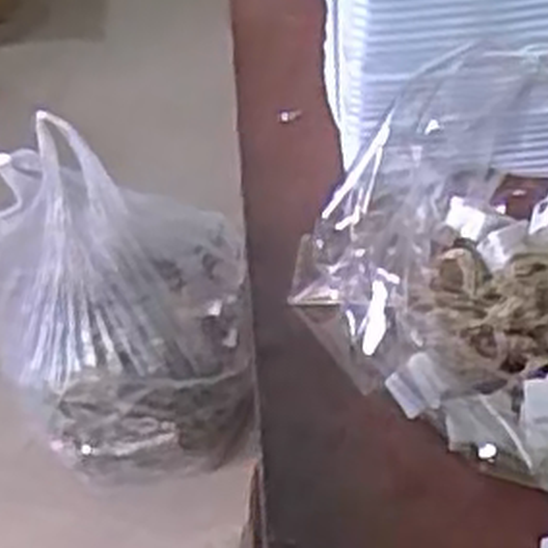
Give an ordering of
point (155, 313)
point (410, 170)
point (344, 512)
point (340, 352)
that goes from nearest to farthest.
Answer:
1. point (344, 512)
2. point (340, 352)
3. point (410, 170)
4. point (155, 313)

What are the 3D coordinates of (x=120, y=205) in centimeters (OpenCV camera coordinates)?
(-17.7, -7.9, 132.8)

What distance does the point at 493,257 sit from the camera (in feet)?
1.482

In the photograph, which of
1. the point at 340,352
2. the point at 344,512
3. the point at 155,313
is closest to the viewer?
the point at 344,512

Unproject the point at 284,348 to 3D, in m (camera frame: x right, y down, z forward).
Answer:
(0.005, 0.033, 0.486)

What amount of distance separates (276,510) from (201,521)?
87.9cm

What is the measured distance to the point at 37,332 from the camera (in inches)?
52.01

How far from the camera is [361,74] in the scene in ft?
1.678

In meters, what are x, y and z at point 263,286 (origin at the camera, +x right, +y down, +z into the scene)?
(-0.004, 0.006, 0.506)

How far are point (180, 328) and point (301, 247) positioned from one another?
0.799 meters

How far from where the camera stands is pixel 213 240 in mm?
1355

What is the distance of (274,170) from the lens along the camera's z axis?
0.560 meters

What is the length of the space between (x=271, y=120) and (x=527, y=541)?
0.302 metres

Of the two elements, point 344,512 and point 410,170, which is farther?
point 410,170

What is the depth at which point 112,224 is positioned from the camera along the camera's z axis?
1297 millimetres

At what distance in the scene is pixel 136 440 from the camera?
1.291m

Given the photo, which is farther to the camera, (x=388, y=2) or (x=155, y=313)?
(x=155, y=313)

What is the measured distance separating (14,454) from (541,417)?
1.058 metres

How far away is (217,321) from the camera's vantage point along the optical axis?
1.327 metres

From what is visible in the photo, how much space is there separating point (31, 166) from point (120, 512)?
1.337 ft

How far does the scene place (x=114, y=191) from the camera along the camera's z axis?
4.375 ft

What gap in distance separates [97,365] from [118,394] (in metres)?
0.042

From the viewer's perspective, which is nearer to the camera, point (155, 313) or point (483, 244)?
point (483, 244)
